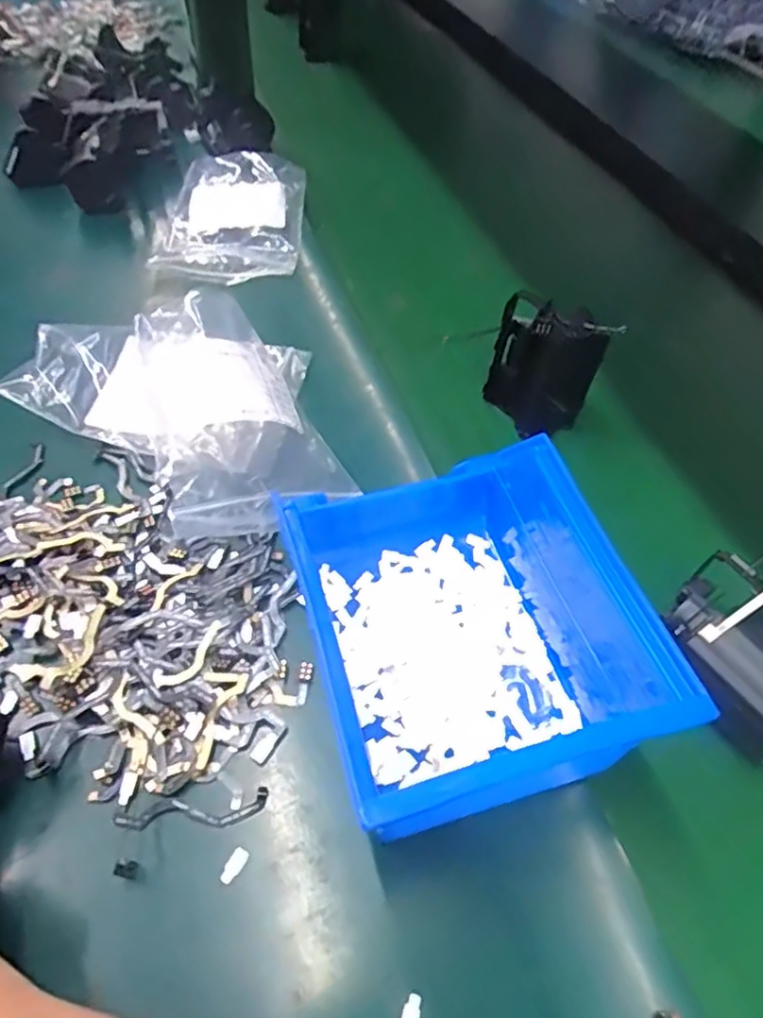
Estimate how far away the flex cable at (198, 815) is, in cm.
23.1
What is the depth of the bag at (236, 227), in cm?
47.9
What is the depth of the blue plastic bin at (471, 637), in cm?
24.6
